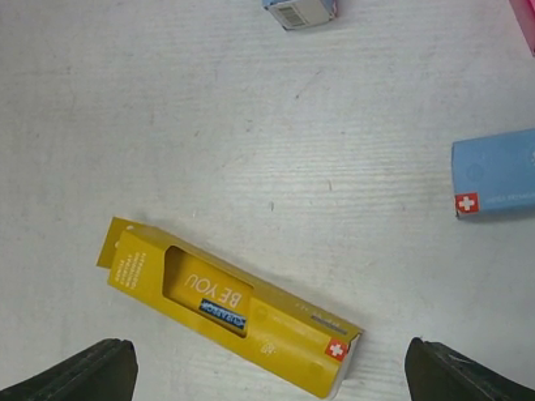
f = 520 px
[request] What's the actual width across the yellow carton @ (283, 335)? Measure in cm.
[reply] 4.6
